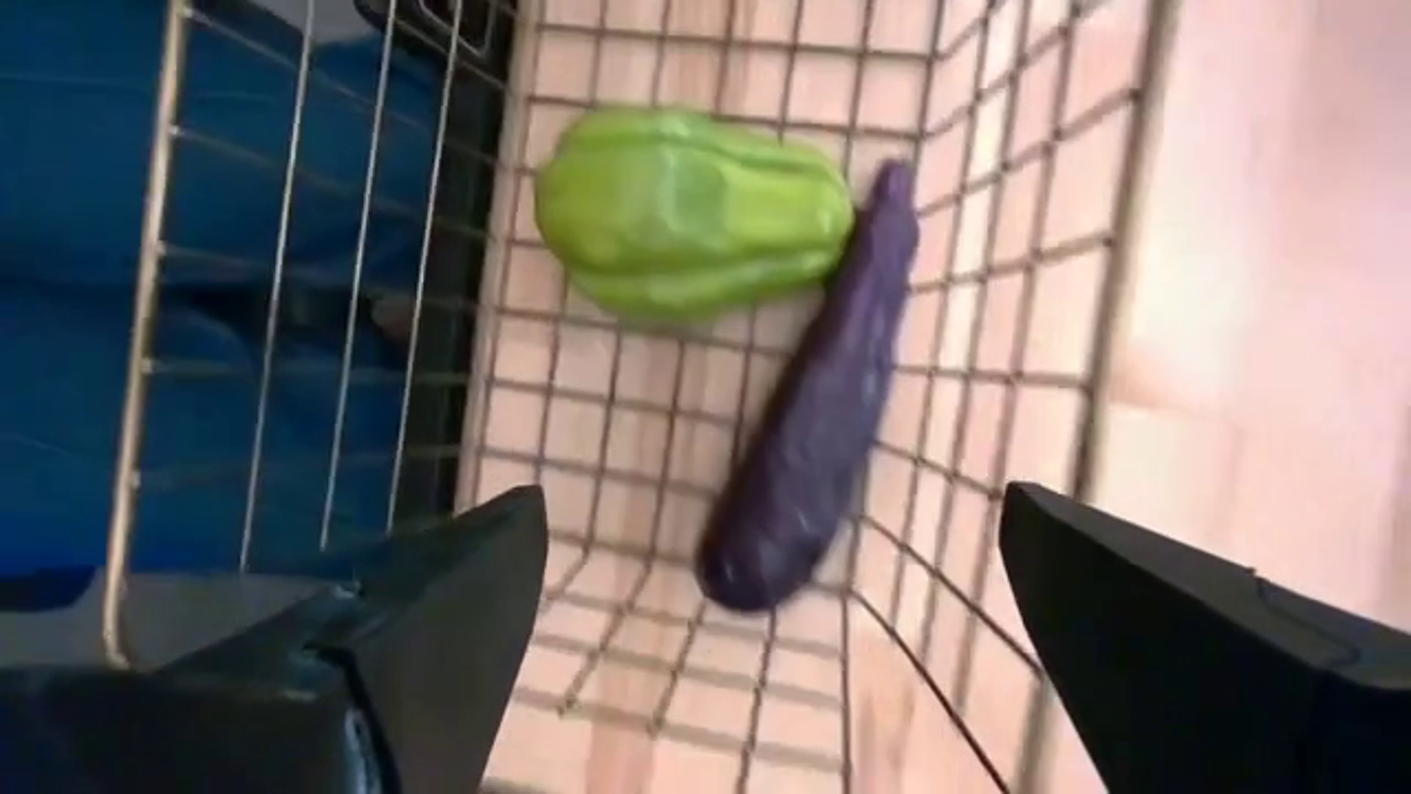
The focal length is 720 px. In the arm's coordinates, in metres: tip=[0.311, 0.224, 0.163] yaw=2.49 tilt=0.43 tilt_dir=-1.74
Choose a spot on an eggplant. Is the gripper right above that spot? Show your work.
Eggplant: pixel (785, 497)
Going straight down, the gripper lands at: (816, 461)
Error right in the picture: about -0.010 m
Error up in the picture: about -0.011 m
Picture right, in the arm's axes = (cos(yaw), sin(yaw)) = (cos(2.49), sin(2.49)) = (-0.795, 0.606)
Picture up, in the arm's axes = (-sin(yaw), cos(yaw)) = (-0.606, -0.795)
Move = error right * picture right + error up * picture up = -0.010 * (-0.795, 0.606) + (-0.011) * (-0.606, -0.795) = (0.015, 0.003) m
Goal = tip + move = (0.311, 0.224) + (0.015, 0.003) = (0.326, 0.227) m
Length of the move = sqrt(0.015^2 + 0.003^2) = 0.015 m
Lined up (within 0.02 m)? 0.015 < 0.02, so yes
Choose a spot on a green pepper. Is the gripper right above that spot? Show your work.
Green pepper: pixel (693, 212)
Going straight down, the gripper lands at: (816, 461)
Error right in the picture: about -0.037 m
Error up in the picture: about 0.078 m
Picture right, in the arm's axes = (cos(yaw), sin(yaw)) = (cos(2.49), sin(2.49)) = (-0.795, 0.606)
Picture up, in the arm's axes = (-sin(yaw), cos(yaw)) = (-0.606, -0.795)
Move = error right * picture right + error up * picture up = -0.037 * (-0.795, 0.606) + 0.078 * (-0.606, -0.795) = (-0.018, -0.084) m
Goal = tip + move = (0.311, 0.224) + (-0.018, -0.084) = (0.293, 0.140) m
Length of the move = sqrt((-0.018)^2 + (-0.084)^2) = 0.086 m
Lined up (within 0.02 m)? 0.086 >= 0.02, so no
